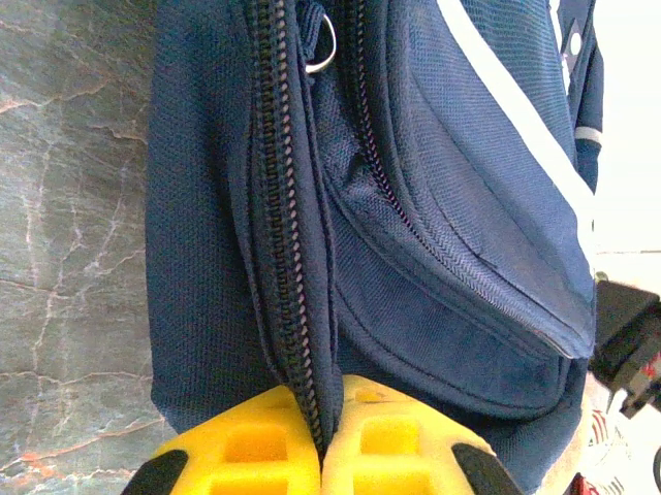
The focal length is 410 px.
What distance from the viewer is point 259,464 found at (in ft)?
0.197

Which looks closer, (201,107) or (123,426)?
(201,107)

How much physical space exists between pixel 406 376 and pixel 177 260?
0.110 metres

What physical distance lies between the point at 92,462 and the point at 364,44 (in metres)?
0.153

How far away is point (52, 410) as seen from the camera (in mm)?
115

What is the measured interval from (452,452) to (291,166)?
0.055 metres

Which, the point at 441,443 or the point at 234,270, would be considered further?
the point at 234,270

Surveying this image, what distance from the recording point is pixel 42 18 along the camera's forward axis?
116 millimetres

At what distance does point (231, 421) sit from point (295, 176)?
0.150 ft

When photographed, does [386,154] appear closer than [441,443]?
No

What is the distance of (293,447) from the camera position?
6.6 cm

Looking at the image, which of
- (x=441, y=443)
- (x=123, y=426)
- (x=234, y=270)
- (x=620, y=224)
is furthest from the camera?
(x=620, y=224)

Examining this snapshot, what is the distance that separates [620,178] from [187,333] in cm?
74.4

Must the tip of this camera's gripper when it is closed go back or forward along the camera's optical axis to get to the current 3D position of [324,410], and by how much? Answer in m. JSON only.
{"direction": "back", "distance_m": 0.022}

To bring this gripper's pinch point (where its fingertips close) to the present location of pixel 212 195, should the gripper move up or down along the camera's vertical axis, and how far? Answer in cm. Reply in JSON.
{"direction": "up", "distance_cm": 4.8}

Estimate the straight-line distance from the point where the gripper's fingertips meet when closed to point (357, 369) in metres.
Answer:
0.068

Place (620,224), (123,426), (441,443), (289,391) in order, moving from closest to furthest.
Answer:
(441,443), (289,391), (123,426), (620,224)

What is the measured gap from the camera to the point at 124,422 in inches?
5.06

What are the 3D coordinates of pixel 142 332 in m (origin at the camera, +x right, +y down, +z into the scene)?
(-0.060, 0.028, 0.133)

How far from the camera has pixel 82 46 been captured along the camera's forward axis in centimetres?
12.3

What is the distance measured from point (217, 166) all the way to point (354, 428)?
0.069 m

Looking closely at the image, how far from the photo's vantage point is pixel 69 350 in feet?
0.389

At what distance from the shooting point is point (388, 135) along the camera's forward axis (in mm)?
135

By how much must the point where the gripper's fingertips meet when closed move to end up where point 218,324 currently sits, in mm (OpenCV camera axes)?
(-30, -15, 14)

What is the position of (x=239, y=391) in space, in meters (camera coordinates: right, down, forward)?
(-0.024, 0.040, 0.113)

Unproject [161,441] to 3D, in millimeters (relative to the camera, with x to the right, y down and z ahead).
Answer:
(-55, 65, 136)

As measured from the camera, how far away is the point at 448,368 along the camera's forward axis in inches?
7.41
